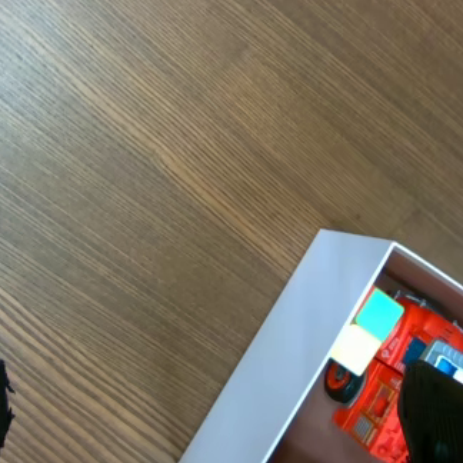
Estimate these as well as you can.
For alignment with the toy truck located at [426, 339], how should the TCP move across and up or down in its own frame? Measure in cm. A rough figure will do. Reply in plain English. Shift 14 centimeters right and 13 centimeters down.
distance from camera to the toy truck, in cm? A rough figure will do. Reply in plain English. Maybe 30 centimeters.
